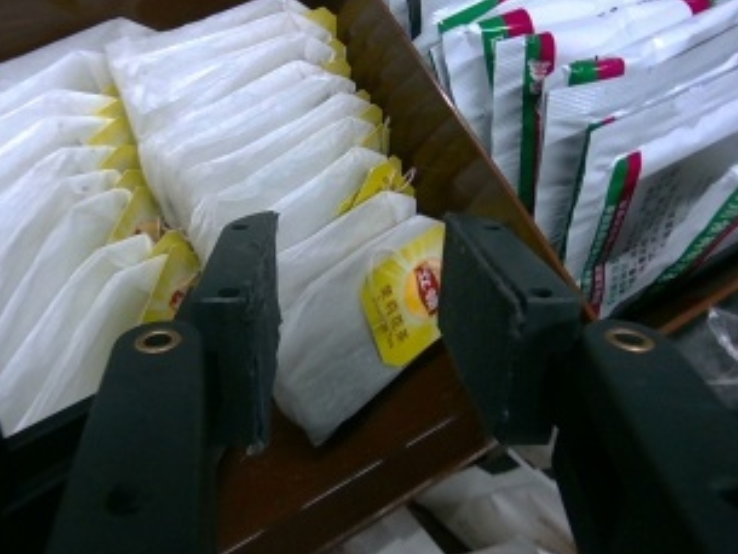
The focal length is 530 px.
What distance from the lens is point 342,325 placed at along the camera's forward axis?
122mm

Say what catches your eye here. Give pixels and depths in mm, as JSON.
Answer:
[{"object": "box", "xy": [393, 456], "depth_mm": 112}]

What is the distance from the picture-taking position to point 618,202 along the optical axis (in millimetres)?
129

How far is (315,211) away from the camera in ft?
0.40

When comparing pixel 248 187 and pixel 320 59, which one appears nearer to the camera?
pixel 248 187

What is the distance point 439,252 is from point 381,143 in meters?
0.03

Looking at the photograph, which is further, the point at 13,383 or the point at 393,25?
the point at 393,25

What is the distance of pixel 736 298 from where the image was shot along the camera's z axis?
12.6cm

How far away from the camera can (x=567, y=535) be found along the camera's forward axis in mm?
99

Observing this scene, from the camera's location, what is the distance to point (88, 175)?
0.11 m

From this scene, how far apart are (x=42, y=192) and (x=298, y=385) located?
0.07m

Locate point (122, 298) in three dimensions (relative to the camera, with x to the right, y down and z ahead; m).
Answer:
(-0.053, 0.005, 0.108)

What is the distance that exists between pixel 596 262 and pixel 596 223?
0.048ft

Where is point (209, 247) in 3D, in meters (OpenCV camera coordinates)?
(-0.035, -0.006, 0.113)

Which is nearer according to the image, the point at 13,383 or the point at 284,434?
the point at 13,383

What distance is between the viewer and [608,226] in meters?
0.13

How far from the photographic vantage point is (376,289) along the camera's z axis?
0.414ft
